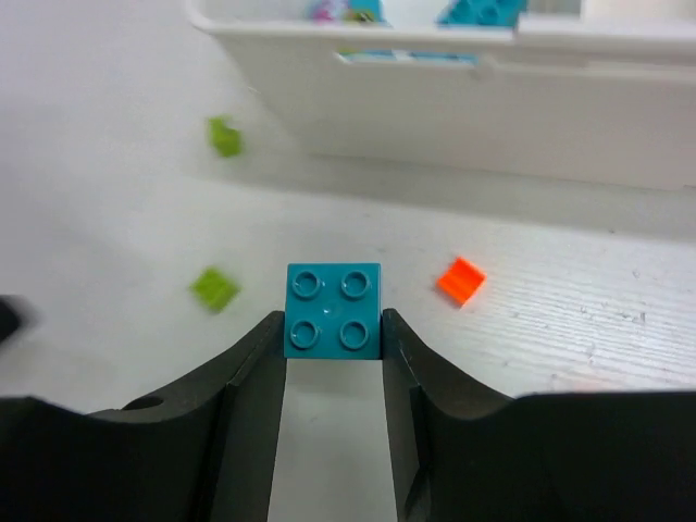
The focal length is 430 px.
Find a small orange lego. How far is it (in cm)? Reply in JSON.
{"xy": [462, 280], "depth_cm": 19.7}
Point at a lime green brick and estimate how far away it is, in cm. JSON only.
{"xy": [213, 288], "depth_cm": 21.0}
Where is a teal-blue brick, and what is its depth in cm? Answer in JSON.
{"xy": [332, 298], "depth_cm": 14.0}
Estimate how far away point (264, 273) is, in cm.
22.0
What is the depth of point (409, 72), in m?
0.149
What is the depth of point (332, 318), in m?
0.138
